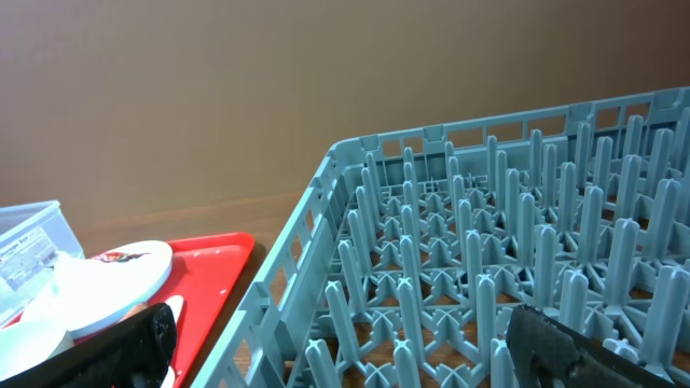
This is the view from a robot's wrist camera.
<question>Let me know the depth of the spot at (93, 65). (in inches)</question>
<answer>Roughly 23.6 inches.</answer>
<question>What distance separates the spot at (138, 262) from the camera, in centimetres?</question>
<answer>The depth is 49.2 centimetres.</answer>
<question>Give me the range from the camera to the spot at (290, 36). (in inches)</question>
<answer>21.4 inches or so.</answer>
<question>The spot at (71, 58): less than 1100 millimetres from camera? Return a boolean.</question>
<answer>True</answer>
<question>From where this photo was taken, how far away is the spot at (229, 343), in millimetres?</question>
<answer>About 216 millimetres from the camera.</answer>
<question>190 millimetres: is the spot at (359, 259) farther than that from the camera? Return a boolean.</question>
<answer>True</answer>
